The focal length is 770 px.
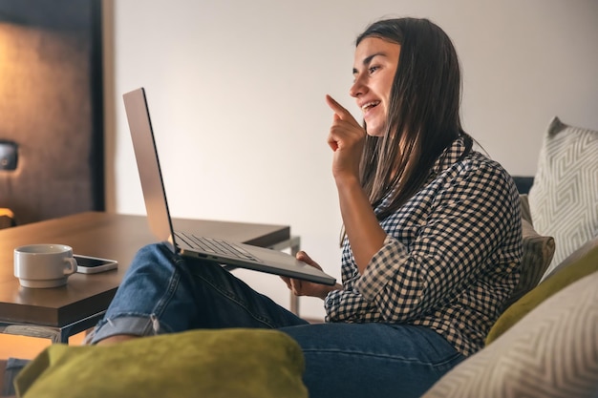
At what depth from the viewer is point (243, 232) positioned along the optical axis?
7.11 ft

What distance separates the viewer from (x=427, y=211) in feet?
4.74

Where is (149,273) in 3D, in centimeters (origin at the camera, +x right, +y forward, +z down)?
(-23, 118, 11)

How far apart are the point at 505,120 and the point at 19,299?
1.89 metres

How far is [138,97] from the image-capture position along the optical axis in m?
1.29

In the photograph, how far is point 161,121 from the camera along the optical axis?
325 centimetres

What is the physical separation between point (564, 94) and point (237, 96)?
1255 millimetres

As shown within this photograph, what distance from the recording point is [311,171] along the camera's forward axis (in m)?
3.03

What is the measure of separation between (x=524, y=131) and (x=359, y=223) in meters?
1.52

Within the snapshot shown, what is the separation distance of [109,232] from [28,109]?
1467 millimetres

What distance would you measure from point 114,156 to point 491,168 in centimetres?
230

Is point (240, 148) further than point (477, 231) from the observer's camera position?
Yes

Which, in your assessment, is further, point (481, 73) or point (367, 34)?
point (481, 73)

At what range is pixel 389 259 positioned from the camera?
4.25ft

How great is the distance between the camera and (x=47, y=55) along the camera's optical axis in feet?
10.8

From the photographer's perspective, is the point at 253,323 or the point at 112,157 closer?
the point at 253,323

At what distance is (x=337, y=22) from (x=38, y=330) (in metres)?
1.92

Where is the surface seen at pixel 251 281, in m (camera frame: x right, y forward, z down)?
(-0.20, 3.26, 0.35)

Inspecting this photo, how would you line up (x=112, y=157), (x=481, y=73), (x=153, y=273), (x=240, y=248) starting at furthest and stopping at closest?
(x=112, y=157), (x=481, y=73), (x=240, y=248), (x=153, y=273)

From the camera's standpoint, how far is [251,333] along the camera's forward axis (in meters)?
0.81

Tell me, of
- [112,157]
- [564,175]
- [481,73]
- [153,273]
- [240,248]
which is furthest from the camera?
[112,157]

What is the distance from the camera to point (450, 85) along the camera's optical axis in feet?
5.30

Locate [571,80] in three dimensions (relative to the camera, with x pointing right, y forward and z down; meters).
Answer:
(0.93, 2.62, -0.40)
